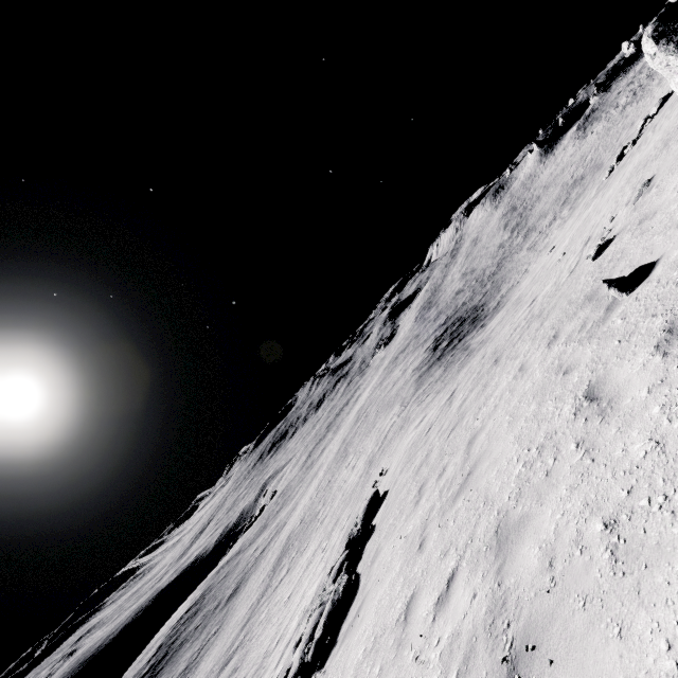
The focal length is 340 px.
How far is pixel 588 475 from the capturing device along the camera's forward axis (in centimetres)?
345

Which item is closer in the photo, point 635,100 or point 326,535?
point 326,535

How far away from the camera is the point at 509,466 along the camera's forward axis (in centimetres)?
531

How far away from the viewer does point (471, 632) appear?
11.6ft

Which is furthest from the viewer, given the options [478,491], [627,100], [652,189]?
[627,100]

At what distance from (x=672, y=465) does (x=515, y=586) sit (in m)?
1.86

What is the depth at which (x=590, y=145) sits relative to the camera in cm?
5447

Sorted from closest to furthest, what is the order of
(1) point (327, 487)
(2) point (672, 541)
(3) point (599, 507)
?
(2) point (672, 541) < (3) point (599, 507) < (1) point (327, 487)

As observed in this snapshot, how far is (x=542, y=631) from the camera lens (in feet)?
8.95

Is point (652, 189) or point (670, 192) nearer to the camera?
point (670, 192)

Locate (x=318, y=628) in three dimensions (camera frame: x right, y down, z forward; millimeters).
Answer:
(-529, 7418, 8680)

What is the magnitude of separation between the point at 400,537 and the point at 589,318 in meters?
6.16

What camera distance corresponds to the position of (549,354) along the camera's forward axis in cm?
727

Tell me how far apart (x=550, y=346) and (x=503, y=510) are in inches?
174

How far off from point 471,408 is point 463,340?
69.5 feet

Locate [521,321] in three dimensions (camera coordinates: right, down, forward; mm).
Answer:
(7446, -712, 13812)

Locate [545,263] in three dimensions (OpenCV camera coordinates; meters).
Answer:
(15.04, -5.53, 24.75)

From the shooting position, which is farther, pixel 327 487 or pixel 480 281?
pixel 480 281

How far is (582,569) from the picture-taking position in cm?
277

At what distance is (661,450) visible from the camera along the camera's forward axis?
9.23 ft

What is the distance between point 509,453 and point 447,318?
51512 mm

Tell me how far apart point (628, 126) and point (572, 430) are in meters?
57.0

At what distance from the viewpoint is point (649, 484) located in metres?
2.70
